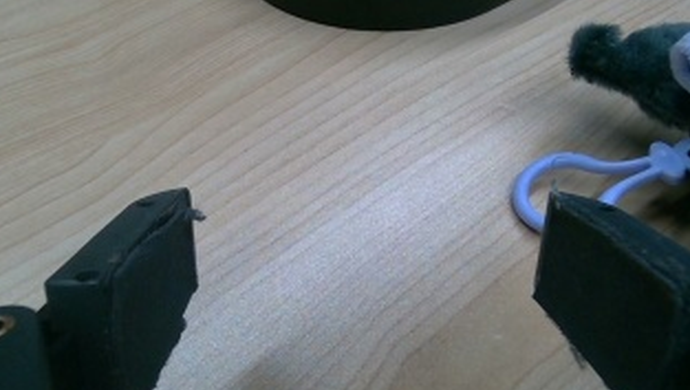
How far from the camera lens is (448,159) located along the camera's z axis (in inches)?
6.28

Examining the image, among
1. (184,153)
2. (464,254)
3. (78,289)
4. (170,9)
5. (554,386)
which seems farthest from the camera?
(170,9)

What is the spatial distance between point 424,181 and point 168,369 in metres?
0.09

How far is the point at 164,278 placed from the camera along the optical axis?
0.08 meters

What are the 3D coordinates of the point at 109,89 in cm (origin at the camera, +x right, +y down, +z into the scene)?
(-9.2, -4.1, 18.1)

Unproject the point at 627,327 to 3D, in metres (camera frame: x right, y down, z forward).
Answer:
(0.042, 0.020, 0.073)

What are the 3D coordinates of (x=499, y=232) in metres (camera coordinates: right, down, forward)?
(0.045, 0.011, 0.143)

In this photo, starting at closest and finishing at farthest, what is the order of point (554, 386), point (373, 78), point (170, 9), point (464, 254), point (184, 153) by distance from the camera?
point (554, 386), point (464, 254), point (184, 153), point (373, 78), point (170, 9)

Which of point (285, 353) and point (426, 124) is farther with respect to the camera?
point (426, 124)

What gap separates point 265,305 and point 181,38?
0.13m

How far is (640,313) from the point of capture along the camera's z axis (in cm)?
7.1

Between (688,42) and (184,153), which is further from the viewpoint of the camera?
(184,153)

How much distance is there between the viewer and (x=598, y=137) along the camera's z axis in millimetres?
165

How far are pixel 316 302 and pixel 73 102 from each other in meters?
0.12

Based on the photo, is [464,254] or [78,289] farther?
[464,254]

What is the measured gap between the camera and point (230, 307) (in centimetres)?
13.0

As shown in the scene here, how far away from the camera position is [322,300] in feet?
0.43

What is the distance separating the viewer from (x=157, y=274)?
0.257 feet

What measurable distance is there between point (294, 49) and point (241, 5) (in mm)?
41

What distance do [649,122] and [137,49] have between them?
0.20 meters

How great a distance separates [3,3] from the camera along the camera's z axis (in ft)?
0.71

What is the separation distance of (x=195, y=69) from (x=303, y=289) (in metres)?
0.10

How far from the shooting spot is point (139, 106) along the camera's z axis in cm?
17.5
